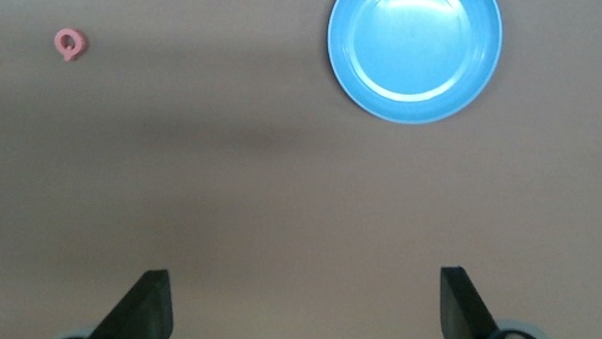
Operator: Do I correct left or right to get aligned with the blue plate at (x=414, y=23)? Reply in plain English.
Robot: Right, as far as I can tell.
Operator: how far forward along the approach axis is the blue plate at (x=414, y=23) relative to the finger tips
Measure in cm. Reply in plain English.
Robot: Roughly 38.4 cm.
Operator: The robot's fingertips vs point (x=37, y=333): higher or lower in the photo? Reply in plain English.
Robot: In the photo, the robot's fingertips appear higher than point (x=37, y=333).
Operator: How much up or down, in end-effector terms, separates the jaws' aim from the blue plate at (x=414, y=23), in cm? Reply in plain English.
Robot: Just 11.4 cm up.
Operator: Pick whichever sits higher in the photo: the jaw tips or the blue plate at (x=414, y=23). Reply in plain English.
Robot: The blue plate at (x=414, y=23) is higher in the photo.
